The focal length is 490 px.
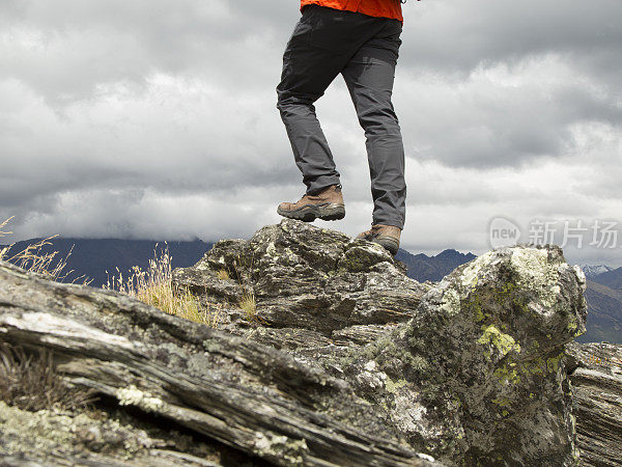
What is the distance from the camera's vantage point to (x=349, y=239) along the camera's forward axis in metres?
7.91

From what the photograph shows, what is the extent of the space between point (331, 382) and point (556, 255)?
2.64m

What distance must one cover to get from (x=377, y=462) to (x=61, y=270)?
6949 millimetres

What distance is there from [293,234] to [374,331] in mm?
2286

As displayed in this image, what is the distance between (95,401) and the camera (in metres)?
2.85

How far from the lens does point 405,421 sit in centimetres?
441

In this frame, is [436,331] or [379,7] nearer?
[436,331]

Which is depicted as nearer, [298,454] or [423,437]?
[298,454]

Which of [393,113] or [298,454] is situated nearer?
[298,454]

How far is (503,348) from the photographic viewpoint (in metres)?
4.45

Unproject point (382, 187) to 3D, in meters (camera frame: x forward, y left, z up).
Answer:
(7.47, -1.07, 0.70)

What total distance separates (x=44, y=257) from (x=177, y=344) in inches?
231

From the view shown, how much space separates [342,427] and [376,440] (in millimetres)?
228

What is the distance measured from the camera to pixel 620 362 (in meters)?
10.7

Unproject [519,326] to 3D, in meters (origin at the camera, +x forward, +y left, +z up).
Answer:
(4.49, -1.89, -0.84)

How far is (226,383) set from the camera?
3.05 meters

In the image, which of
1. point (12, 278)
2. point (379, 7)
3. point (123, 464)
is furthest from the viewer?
point (379, 7)

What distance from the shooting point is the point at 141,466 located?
2548 millimetres

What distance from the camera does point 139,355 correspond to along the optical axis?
2960mm

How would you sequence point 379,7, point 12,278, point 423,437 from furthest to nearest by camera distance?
point 379,7 → point 423,437 → point 12,278

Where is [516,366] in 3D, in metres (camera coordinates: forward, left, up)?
(4.51, -1.87, -1.21)

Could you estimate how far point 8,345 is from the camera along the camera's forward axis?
2.84m

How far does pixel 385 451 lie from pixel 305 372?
70cm
